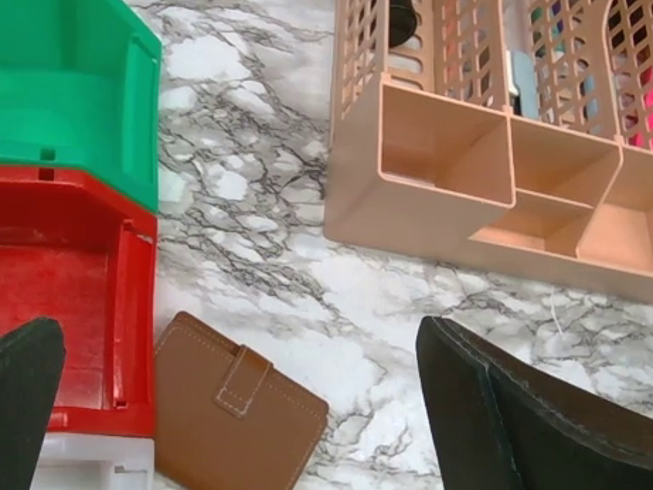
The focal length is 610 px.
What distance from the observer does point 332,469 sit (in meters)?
0.353

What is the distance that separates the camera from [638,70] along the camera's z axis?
0.519 metres

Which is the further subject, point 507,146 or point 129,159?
point 507,146

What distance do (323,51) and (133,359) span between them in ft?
0.914

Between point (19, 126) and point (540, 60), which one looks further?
point (540, 60)

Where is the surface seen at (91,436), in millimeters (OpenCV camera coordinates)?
(-102, 83, 256)

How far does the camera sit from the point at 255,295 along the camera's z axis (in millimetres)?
376

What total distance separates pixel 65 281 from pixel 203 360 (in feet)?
0.302

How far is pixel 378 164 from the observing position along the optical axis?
332 mm

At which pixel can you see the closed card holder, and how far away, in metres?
(237, 418), 0.325 metres

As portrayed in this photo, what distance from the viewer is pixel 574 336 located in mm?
446

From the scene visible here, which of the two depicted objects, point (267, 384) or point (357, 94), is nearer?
point (267, 384)

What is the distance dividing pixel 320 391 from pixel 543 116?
0.277 metres

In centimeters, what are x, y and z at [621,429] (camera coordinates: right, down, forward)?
(3.8, 2.4, 8.2)

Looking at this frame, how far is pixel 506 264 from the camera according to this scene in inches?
16.88

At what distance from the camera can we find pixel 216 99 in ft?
1.371

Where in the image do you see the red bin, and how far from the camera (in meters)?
(68, 210), 0.301 meters

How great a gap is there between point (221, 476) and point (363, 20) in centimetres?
30.1

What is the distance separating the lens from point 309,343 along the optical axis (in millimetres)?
377
